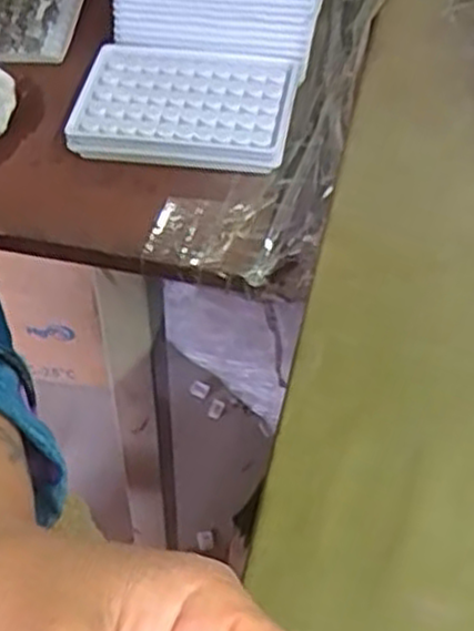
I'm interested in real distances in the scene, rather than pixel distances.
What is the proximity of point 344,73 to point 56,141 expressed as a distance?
18.3 centimetres

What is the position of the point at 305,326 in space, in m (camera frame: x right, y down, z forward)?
(0.030, 0.005, 0.373)

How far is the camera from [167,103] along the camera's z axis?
0.522m

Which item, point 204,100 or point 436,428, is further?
point 204,100

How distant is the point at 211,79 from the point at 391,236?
18.2cm

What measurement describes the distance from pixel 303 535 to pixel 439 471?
0.061 meters

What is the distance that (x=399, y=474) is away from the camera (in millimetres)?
330

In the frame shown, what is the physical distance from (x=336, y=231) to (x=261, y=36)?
0.190 metres

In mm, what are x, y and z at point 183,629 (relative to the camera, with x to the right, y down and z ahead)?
(-13, 78, 201)

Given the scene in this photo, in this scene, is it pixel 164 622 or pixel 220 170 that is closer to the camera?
pixel 164 622

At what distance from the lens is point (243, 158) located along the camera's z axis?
492mm

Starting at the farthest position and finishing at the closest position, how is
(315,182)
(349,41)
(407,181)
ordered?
(349,41) → (315,182) → (407,181)

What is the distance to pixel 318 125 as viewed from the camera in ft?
1.707

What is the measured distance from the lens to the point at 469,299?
15.48 inches

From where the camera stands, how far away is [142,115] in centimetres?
51.4

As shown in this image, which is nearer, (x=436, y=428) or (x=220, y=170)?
(x=436, y=428)

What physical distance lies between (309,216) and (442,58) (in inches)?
4.94

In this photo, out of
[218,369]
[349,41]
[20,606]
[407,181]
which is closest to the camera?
[20,606]

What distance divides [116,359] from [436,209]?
284 mm

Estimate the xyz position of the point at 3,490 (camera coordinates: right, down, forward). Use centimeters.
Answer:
(-7.4, 5.6, 25.4)

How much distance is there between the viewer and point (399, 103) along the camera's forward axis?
0.487 m

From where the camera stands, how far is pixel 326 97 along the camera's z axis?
21.05 inches

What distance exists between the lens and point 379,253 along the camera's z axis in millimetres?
410
